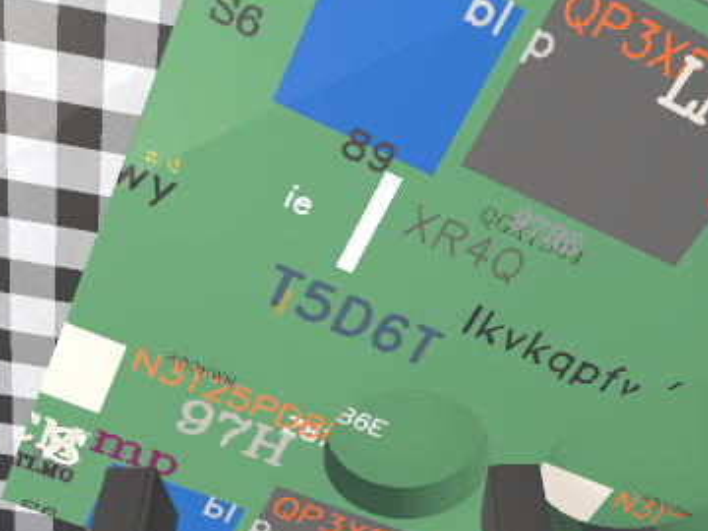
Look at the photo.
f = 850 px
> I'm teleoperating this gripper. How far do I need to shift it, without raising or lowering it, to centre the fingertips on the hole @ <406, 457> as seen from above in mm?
17 millimetres
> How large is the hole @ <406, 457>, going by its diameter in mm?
29 millimetres
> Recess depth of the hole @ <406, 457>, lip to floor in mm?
8 millimetres
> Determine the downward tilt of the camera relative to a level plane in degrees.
62°
